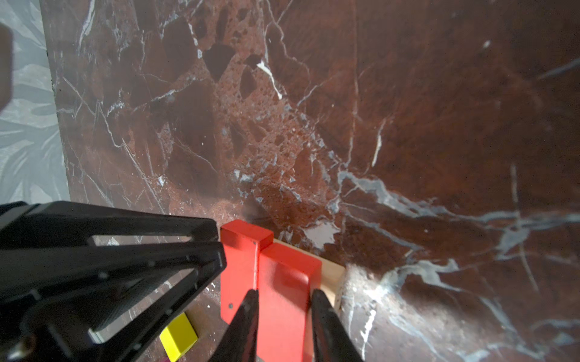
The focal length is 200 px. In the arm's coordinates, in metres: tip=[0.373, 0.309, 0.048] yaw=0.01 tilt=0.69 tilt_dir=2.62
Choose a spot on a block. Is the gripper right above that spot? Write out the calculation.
Block: at (288, 270)
Going straight down, the gripper lands at: (286, 292)
Gap right in the picture ≈ 0.001 m
Gap up in the picture ≈ 0.011 m
Picture right, in the arm's axes = (cos(yaw), sin(yaw)) = (cos(0.01), sin(0.01)) = (1.000, 0.010)
Picture up, in the arm's axes = (-sin(yaw), cos(yaw)) = (-0.010, 1.000)
Move = gap right × picture right + gap up × picture up = 0.001 × (1.000, 0.010) + 0.011 × (-0.010, 1.000) = (0.001, 0.011) m
Goal = tip + move = (0.373, 0.309) + (0.001, 0.011) = (0.374, 0.320) m
Length of the move = √(0.001² + 0.011²) = 0.011 m
Lined up (within 0.02 m)? 0.011 < 0.02, so yes
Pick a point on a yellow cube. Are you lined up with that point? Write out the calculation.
Yellow cube: at (178, 337)
Going straight down, the gripper lands at: (286, 292)
Gap right in the picture ≈ -0.136 m
Gap up in the picture ≈ -0.107 m
Picture right, in the arm's axes = (cos(yaw), sin(yaw)) = (cos(0.01), sin(0.01)) = (1.000, 0.010)
Picture up, in the arm's axes = (-sin(yaw), cos(yaw)) = (-0.010, 1.000)
Move = gap right × picture right + gap up × picture up = -0.136 × (1.000, 0.010) + (-0.107) × (-0.010, 1.000) = (-0.135, -0.108) m
Goal = tip + move = (0.373, 0.309) + (-0.135, -0.108) = (0.238, 0.201) m
Length of the move = √((-0.135)² + (-0.108)²) = 0.173 m
Lined up (within 0.02 m)? 0.173 ≥ 0.02, so no
